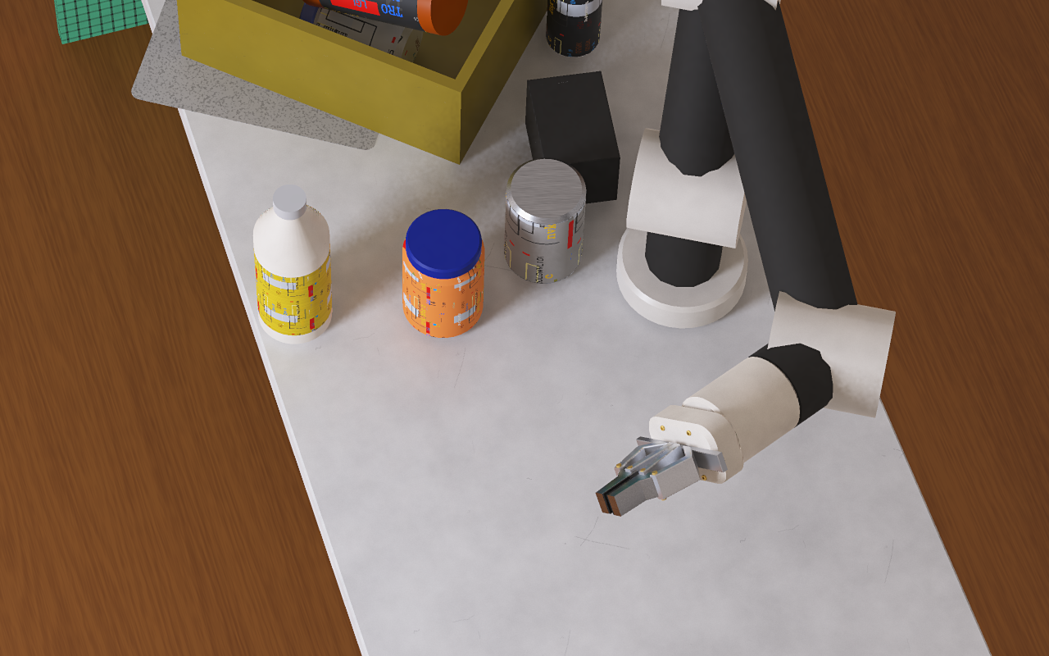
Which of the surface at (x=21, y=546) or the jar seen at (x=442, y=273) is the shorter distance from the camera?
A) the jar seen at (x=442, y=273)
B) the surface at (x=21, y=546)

A) the jar seen at (x=442, y=273)

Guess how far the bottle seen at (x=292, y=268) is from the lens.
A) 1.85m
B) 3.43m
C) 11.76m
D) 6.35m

B) 3.43m

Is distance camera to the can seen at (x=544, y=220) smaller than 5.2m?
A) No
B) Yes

B) Yes

